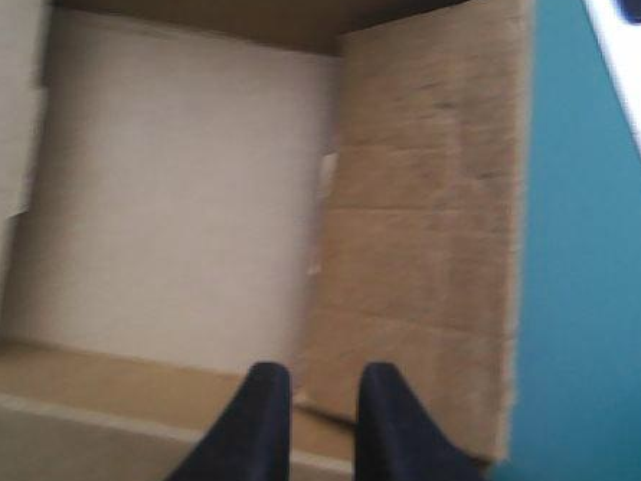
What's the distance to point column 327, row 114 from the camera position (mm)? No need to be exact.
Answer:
372 mm
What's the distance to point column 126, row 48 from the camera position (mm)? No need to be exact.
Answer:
371 mm
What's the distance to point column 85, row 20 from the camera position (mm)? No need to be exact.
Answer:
370 mm
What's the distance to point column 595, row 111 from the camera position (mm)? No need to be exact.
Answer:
378 mm
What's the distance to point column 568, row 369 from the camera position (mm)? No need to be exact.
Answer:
358 mm
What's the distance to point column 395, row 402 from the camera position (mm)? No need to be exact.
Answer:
103 mm
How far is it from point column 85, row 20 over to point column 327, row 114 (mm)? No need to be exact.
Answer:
135 mm
